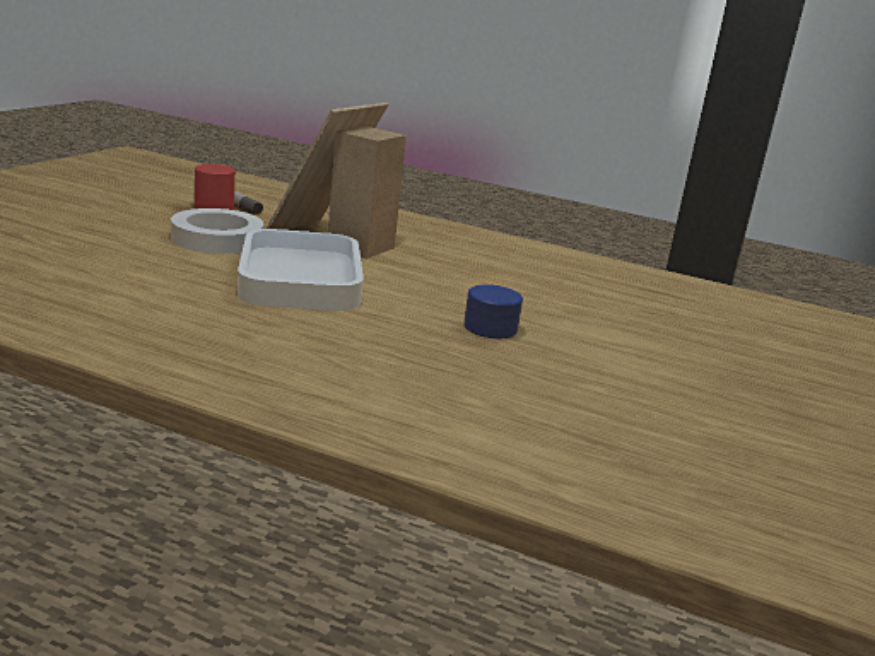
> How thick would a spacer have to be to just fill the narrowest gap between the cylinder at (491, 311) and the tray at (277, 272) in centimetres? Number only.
11.5
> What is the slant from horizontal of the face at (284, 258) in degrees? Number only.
0
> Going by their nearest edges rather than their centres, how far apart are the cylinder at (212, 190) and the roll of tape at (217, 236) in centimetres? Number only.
4.8
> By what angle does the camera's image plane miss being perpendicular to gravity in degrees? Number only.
68
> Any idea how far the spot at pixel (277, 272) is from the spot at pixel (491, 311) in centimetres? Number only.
26.1
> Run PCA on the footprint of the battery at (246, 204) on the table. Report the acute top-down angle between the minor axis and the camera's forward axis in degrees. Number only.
45
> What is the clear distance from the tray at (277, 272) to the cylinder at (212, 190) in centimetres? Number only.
15.2
